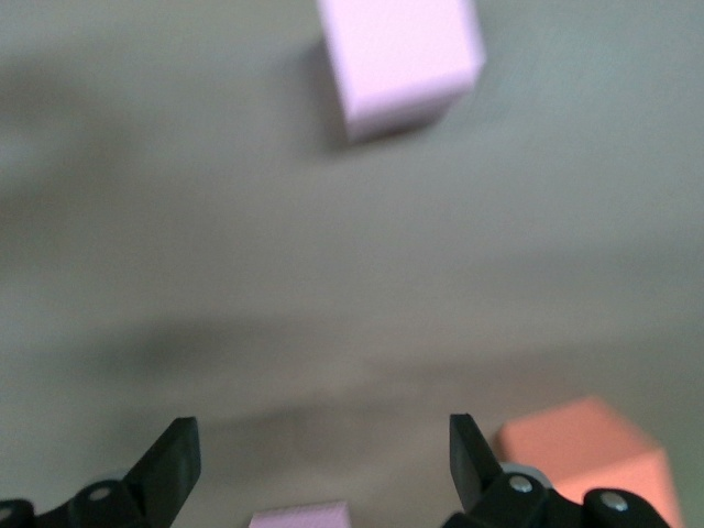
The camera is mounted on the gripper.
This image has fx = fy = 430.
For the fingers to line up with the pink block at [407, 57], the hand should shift 3.3 cm right.
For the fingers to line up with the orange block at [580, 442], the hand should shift 13.7 cm right.
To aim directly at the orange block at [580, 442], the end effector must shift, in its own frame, down.
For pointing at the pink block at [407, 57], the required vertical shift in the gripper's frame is up.
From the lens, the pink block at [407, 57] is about 17.8 cm away.
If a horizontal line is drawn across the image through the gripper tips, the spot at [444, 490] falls below it.
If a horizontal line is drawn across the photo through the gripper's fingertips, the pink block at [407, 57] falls above it.
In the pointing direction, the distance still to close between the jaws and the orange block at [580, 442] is 6.5 cm.
